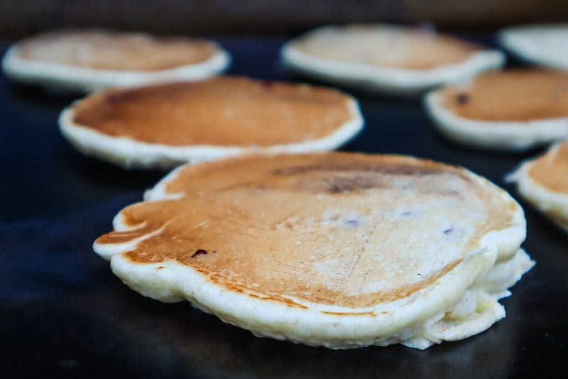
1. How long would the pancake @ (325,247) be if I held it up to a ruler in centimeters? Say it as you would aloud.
twelve centimetres
